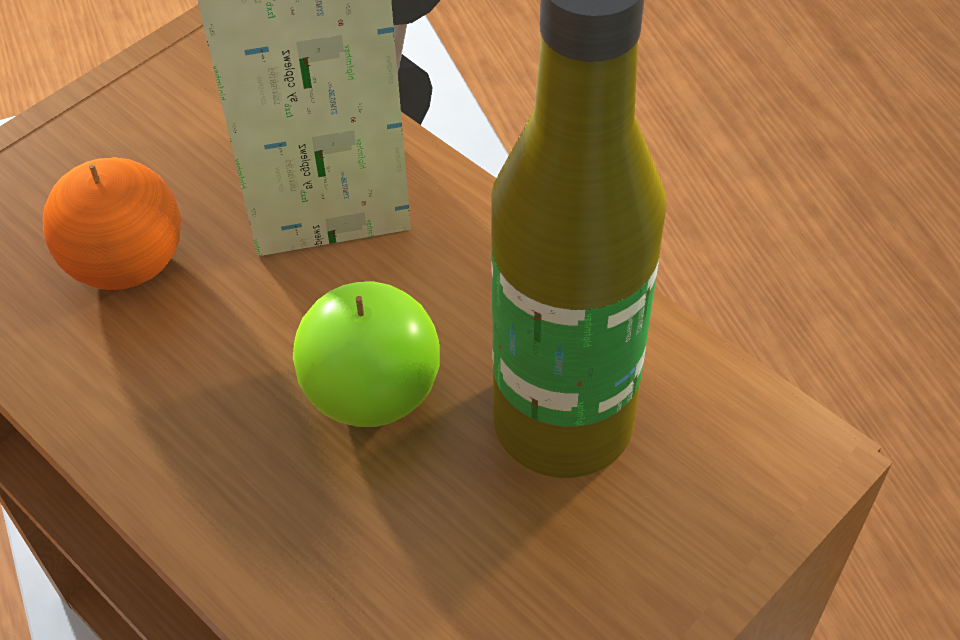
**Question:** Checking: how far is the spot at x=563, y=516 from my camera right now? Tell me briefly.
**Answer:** From where the picture was taken, the spot at x=563, y=516 is about 53.3cm away.

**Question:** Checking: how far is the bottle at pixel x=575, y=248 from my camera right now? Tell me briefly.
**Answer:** From where the picture was taken, the bottle at pixel x=575, y=248 is about 42.9cm away.

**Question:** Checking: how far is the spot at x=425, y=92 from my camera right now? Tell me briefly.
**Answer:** From where the picture was taken, the spot at x=425, y=92 is about 107.3cm away.

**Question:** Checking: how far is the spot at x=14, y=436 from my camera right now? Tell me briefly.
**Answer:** From where the picture was taken, the spot at x=14, y=436 is about 79.0cm away.

